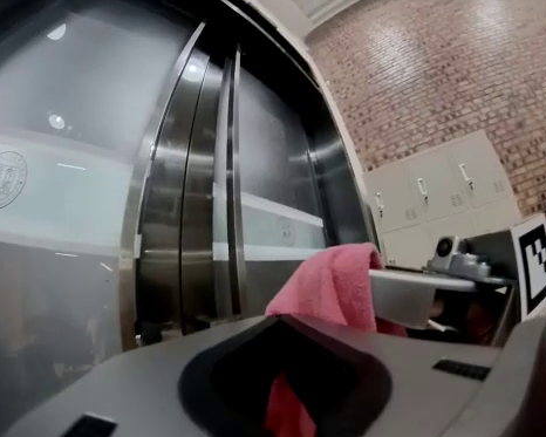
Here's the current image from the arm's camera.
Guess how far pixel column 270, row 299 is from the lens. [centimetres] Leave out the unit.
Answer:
56.3
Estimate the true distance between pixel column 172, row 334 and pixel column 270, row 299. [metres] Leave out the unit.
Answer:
0.367
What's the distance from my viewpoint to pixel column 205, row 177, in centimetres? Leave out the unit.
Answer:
50.8
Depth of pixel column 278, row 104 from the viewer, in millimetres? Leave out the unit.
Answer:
1099
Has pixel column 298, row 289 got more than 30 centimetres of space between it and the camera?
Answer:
no
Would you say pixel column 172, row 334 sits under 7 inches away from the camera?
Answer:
no
